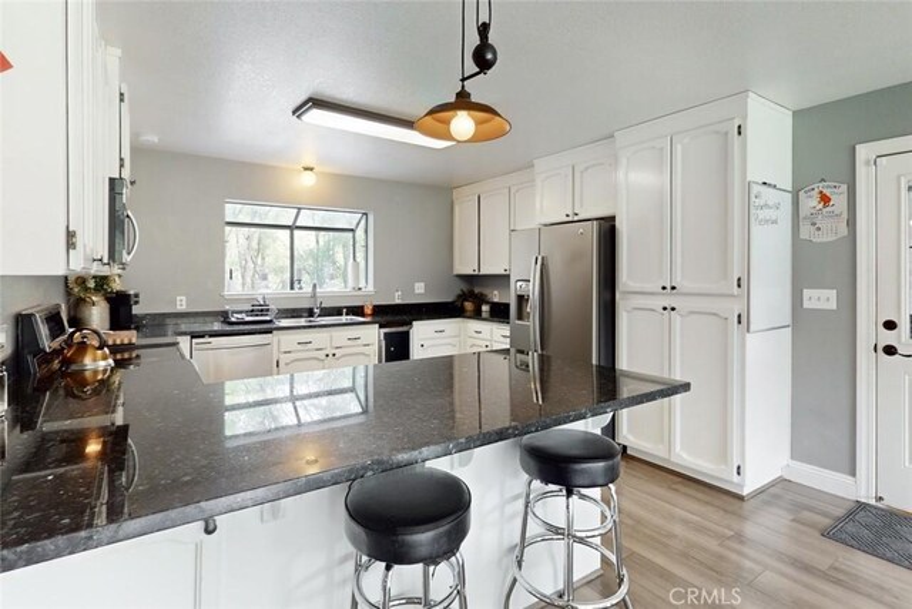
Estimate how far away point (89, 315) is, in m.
2.75
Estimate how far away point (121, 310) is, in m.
3.03
